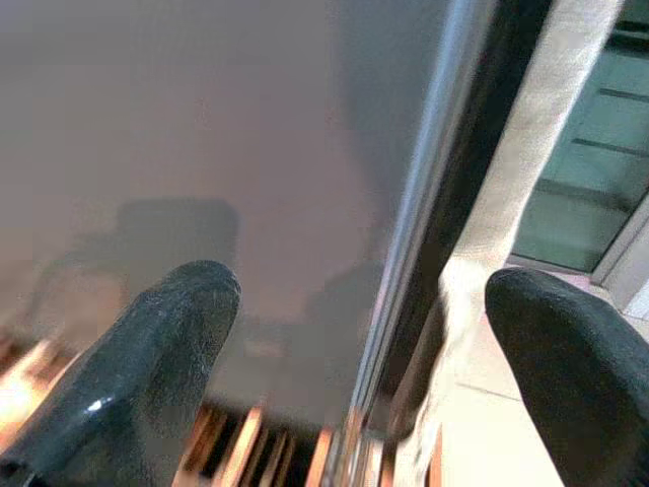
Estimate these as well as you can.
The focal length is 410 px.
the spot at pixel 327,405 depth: 25.7 centimeters.
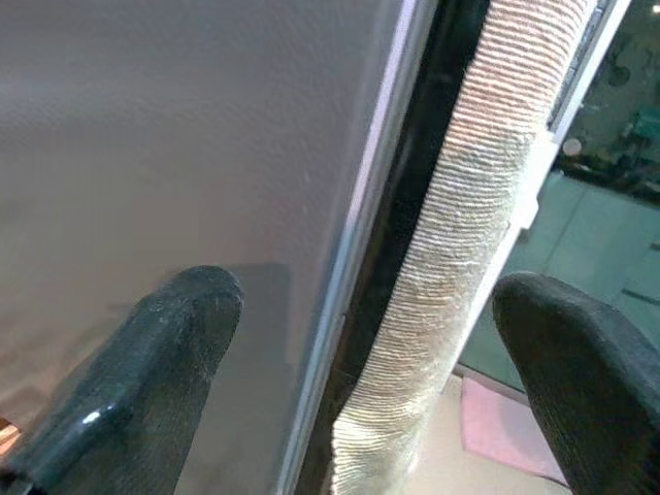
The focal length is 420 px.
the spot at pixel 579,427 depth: 7.1 centimeters.
